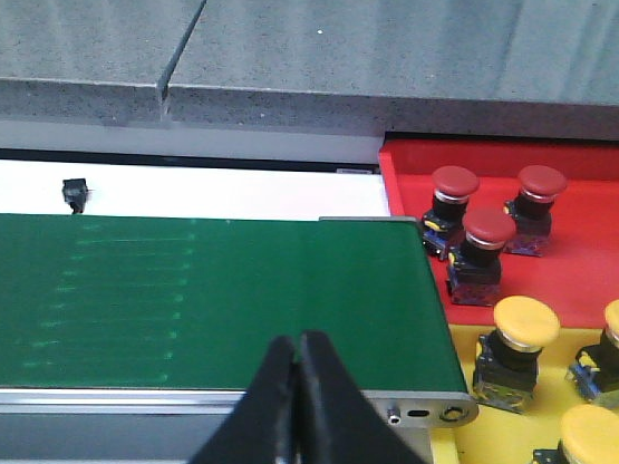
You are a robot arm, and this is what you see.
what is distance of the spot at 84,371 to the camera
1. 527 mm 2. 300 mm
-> 2
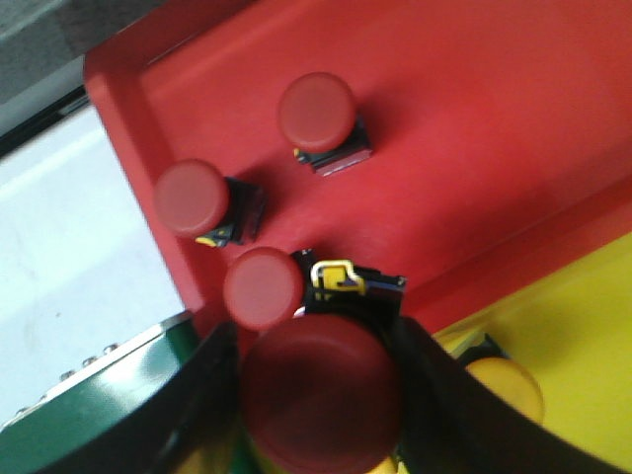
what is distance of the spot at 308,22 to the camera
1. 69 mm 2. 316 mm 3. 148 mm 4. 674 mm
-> 2
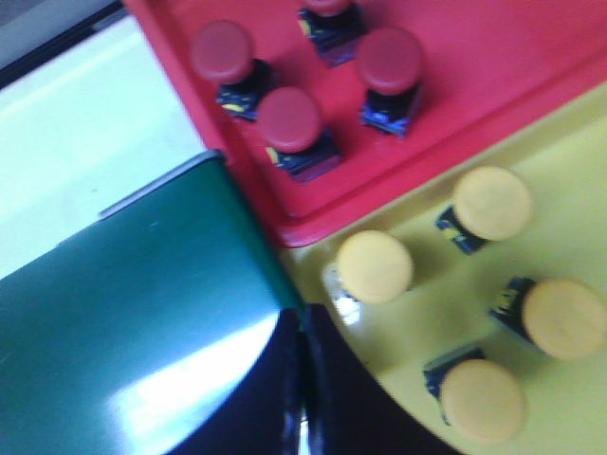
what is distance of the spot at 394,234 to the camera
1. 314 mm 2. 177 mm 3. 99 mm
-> 1
